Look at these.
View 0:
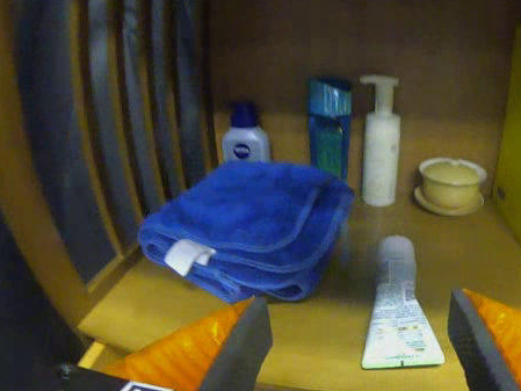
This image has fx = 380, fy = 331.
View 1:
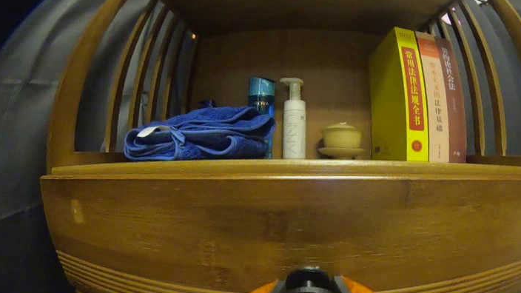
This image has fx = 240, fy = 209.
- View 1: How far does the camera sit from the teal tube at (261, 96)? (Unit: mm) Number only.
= 476
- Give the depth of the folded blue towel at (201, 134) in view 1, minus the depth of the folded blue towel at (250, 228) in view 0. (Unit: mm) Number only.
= -78
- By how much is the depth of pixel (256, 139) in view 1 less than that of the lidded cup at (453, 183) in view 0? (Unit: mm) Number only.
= 72
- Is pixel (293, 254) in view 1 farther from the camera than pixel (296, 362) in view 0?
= no
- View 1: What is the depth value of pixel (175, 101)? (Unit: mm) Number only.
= 510
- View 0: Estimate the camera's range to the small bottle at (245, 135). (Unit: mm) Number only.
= 513
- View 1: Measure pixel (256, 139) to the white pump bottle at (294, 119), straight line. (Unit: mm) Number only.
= 169
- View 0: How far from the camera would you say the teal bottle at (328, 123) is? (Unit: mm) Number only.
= 462
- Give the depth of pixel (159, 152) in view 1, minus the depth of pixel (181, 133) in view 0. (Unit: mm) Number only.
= -194
